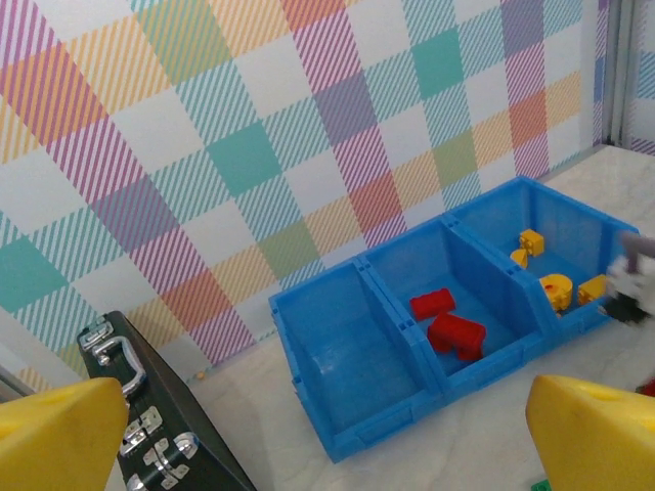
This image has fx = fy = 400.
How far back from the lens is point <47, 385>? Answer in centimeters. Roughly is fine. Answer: Estimated at 62 centimeters.
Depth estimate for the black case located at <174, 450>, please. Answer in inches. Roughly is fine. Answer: Somewhere near 13 inches.
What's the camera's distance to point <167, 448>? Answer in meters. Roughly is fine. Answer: Roughly 0.34 meters.
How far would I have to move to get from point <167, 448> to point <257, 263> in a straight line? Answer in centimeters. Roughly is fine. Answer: ~37 centimeters
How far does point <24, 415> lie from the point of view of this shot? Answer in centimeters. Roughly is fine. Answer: The camera is 7 centimeters from point <24, 415>.
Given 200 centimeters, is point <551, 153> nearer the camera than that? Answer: yes
